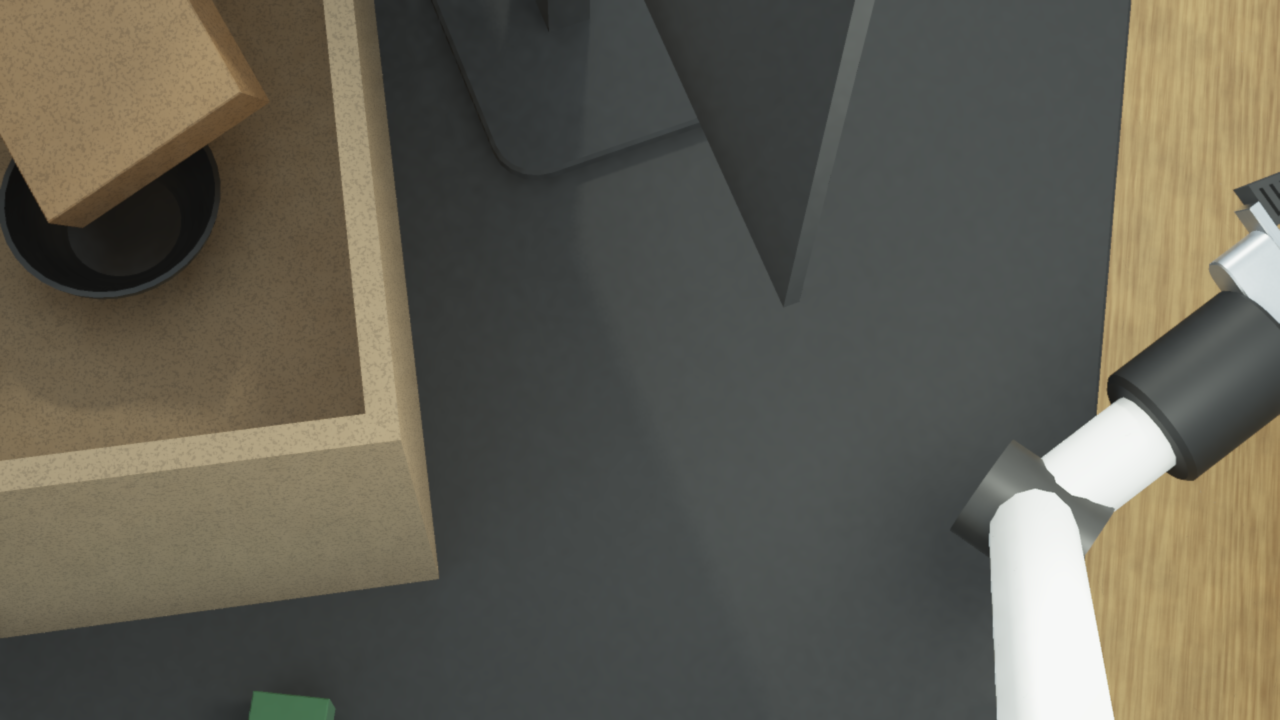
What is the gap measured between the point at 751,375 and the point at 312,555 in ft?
0.850

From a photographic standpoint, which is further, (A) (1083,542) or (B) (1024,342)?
(B) (1024,342)

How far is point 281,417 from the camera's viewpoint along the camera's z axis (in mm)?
1044

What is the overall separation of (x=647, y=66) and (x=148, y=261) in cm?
29.6

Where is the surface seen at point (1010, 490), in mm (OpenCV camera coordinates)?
(171, 60, 918)

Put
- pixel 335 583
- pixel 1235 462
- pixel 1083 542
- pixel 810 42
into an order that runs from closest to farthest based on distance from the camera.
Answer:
pixel 810 42, pixel 1083 542, pixel 335 583, pixel 1235 462

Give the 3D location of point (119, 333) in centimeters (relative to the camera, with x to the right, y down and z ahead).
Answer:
(-27.8, -1.4, 105.9)

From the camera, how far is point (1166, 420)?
917 mm

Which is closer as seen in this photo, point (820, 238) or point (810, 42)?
point (810, 42)

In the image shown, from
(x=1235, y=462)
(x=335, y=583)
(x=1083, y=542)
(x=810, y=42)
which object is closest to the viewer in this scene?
(x=810, y=42)

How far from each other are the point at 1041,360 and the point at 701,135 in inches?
8.89

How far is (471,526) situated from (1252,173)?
140.2 cm

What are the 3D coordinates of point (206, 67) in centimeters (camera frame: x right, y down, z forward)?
(-21.8, -14.7, 99.7)

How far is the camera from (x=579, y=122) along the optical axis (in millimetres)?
1104

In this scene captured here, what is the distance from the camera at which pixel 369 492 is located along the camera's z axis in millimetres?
871

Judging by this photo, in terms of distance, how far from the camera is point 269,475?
32.69 inches

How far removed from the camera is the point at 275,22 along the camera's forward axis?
1.130m

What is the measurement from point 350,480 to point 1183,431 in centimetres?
38.1

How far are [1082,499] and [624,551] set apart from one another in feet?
0.787

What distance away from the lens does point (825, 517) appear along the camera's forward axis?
3.394ft

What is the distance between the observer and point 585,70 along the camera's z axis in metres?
1.116

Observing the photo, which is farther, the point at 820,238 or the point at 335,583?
the point at 820,238

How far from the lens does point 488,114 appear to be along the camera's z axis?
1.104 m
